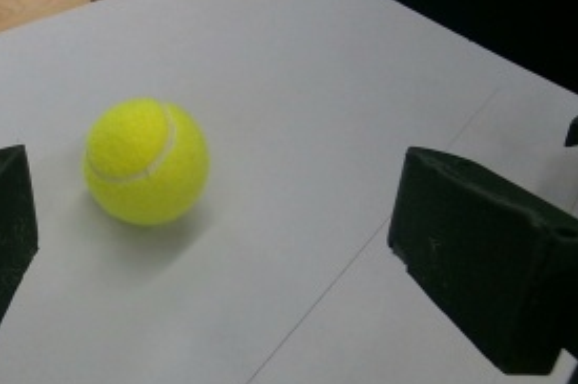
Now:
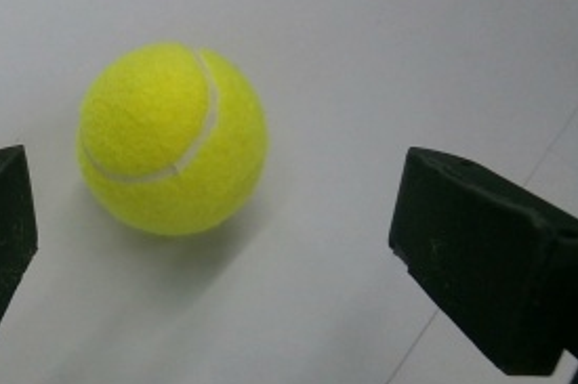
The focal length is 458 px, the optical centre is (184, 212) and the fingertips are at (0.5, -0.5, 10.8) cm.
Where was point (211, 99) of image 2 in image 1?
[170, 130]
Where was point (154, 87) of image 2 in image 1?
[135, 122]
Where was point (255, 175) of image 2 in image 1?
[200, 181]
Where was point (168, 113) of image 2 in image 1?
[144, 137]
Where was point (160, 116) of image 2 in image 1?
[139, 139]
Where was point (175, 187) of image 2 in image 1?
[148, 184]
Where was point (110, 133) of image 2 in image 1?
[107, 150]
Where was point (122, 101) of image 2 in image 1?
[115, 131]
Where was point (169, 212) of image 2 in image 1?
[144, 202]
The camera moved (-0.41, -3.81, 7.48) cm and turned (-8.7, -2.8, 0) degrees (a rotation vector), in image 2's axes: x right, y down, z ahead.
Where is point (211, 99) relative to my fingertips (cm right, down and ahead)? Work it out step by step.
Same point in image 1: (170, 130)
Lens distortion: small
With the camera's turn undone = (170, 130) rotated by (8.7, 2.8, 0) degrees = (192, 56)
Disparity in y = 56 - 99 = -43 px
Pixels from centre = 56 - 212 = -156 px
Depth = (focal length · move down - pixels from centre · move ahead) / disparity = (458 · (-3.81) - (-156) · 7.48) / (-43) = (-1744.98 - (-1166.88)) / (-43) = -578.1 / (-43) = 13.4 cm
Right of the camera = (x - centre x) · depth / focal length = (211 - 184) · 13.4 / 458 = 0.8 cm
Down from the camera = (y - centre y) · depth / focal length = (99 - 212) · 13.4 / 458 = -3.3 cm
From the fingertips = (right, down, depth) - fingertips = (0.8, -3.3, 13.4) - (0.5, -0.5, 10.8) = (0.3, -2.8, 2.6) cm
Would closing now pinch that exact spot? no
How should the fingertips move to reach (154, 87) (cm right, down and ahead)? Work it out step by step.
Same point in image 1: (135, 122)
Lens distortion: small
With the camera's turn undone = (135, 122) rotated by (8.7, 2.8, 0) degrees = (156, 47)
Disparity in y = 47 - 87 = -40 px
Pixels from centre = 47 - 212 = -165 px
Depth = (focal length · move down - pixels from centre · move ahead) / disparity = (458 · (-3.81) - (-165) · 7.48) / (-40) = (-1744.98 - (-1234.2)) / (-40) = -510.78 / (-40) = 12.8 cm
Right of the camera = (x - centre x) · depth / focal length = (154 - 184) · 12.8 / 458 = -0.8 cm
Down from the camera = (y - centre y) · depth / focal length = (87 - 212) · 12.8 / 458 = -3.5 cm
From the fingertips = (right, down, depth) - fingertips = (-0.8, -3.5, 12.8) - (0.5, -0.5, 10.8) = (-1.3, -3.0, 2.0) cm
Would closing now pinch that exact spot? no
